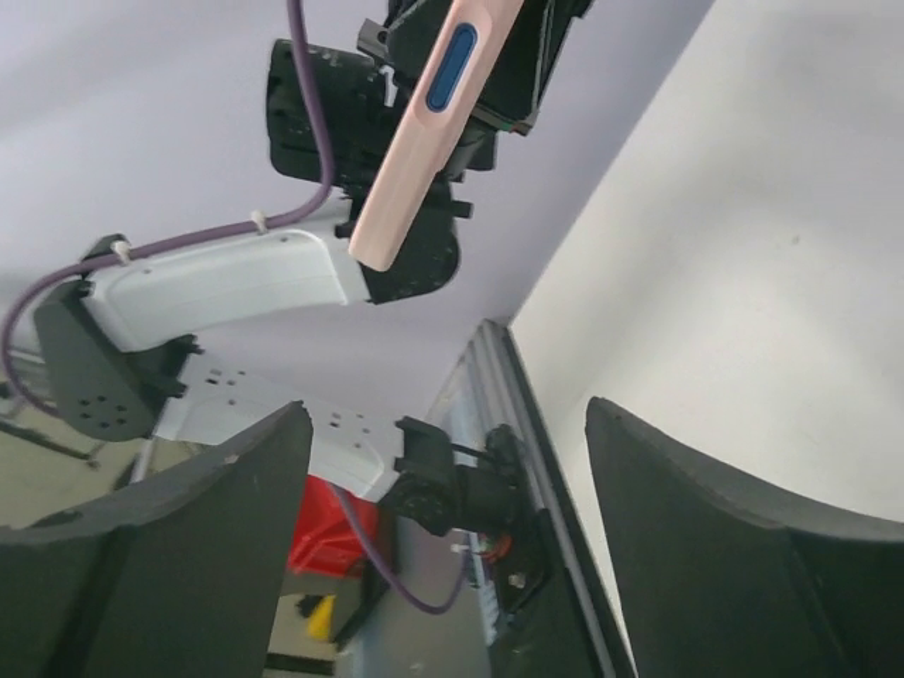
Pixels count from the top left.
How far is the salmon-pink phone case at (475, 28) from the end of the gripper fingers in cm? I'd put it at 12.6 cm.
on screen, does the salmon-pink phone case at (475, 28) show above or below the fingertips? The salmon-pink phone case at (475, 28) appears above the fingertips in the picture.
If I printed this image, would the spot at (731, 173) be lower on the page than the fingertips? No.
